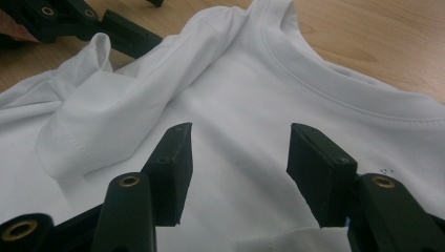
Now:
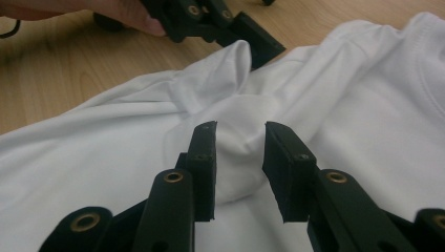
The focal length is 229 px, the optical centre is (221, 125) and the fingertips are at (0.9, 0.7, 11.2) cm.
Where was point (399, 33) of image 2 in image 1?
[244, 11]
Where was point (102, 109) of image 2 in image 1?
out of view
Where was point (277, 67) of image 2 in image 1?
[151, 54]
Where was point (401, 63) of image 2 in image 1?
[251, 35]
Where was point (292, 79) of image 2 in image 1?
[161, 61]
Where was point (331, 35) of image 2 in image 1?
[190, 20]
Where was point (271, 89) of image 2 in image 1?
[146, 72]
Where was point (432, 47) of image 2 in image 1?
[274, 20]
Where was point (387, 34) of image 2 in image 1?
[235, 13]
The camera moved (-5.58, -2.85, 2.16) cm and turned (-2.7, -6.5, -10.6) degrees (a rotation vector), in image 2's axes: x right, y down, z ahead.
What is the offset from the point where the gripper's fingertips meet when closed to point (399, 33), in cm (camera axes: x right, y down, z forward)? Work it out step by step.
In image 1: (244, 11)
Lens distortion: small
Corrected for the turn = (244, 11) rotated by (2.7, 6.5, 10.6) degrees = (294, 3)
Parallax in x = 294 - 399 = -105 px
Pixels from centre = 294 - 221 = 73 px
Depth = (focal length * move right - pixels from centre * move ahead) / parallax = (229 * (-5.58) - 73 * 2.16) / (-105) = (-1277.82 - 157.68) / (-105) = -1435.5 / (-105) = 13.7 cm
Right of the camera = (x - centre x) * depth / focal length = (399 - 221) * 13.7 / 229 = 10.6 cm
Down from the camera = (y - centre y) * depth / focal length = (33 - 125) * 13.7 / 229 = -5.5 cm
Offset = (right, down, depth) - fingertips = (10.6, -5.5, 13.7) - (0.9, 0.7, 11.2) = (9.7, -6.2, 2.5) cm
Between the fingers? no
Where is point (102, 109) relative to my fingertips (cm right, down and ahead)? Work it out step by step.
In image 1: out of view, so can't triangulate
Depth ≈ 14.4 cm
Right of the camera = (x - centre x) * depth / focal length = (102 - 221) * 14.4 / 229 = -7.5 cm
Down from the camera = (y - centre y) * depth / focal length = (109 - 125) * 14.4 / 229 = -1.0 cm
Offset = (right, down, depth) - fingertips = (-7.5, -1.0, 14.4) - (0.9, 0.7, 11.2) = (-8.4, -1.7, 3.2) cm
Between the fingers? no
